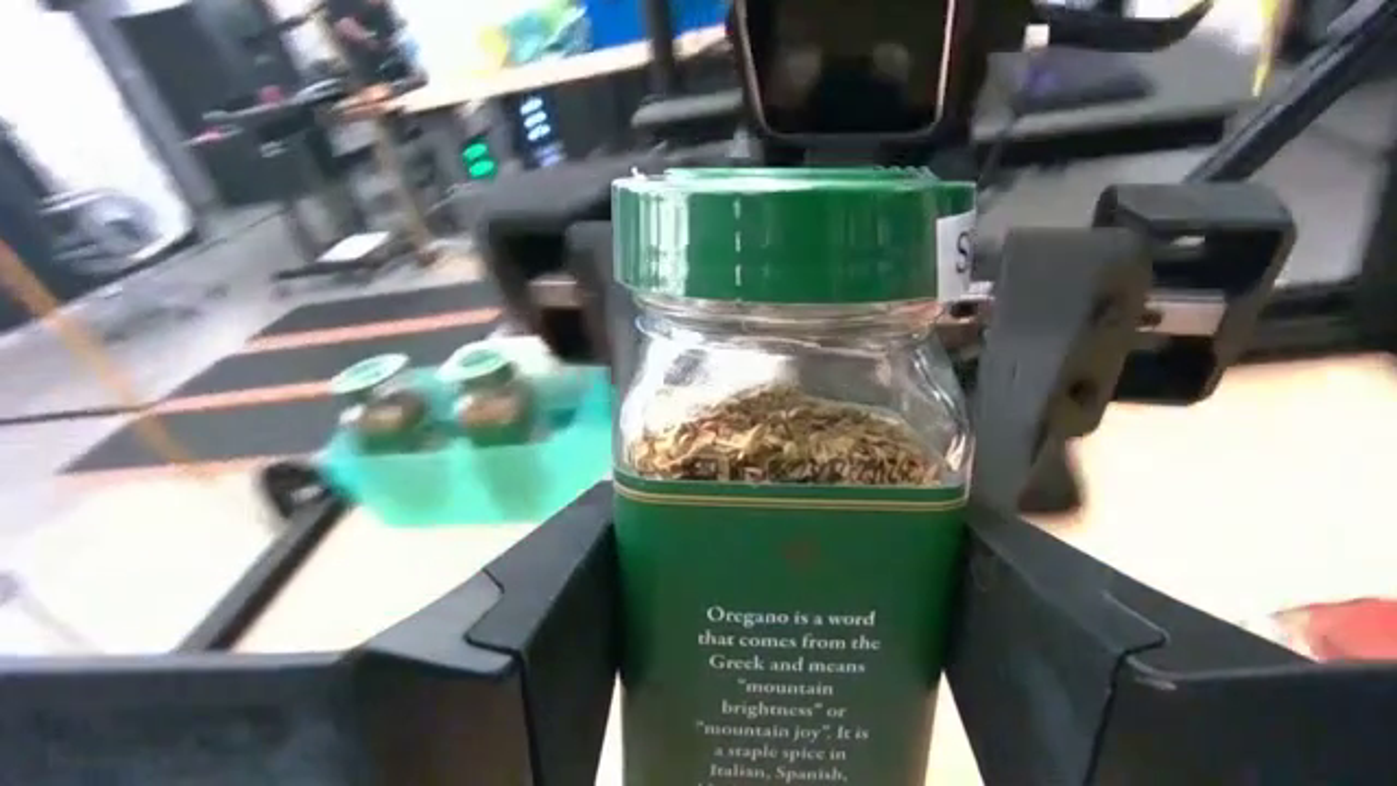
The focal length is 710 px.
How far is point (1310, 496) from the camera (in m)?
0.372
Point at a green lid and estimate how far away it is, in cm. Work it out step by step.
Pixel: (749, 236)
Endpoints: (616, 236), (941, 236)
Size in pixels = 941 - 616 = 325 px
Actual size ≈ 3.6 cm
Distance = focal length × actual size / size in pixels = 710 × 3.6 / 325 = 7.9 cm
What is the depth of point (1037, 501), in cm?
39.9
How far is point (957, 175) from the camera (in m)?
0.173
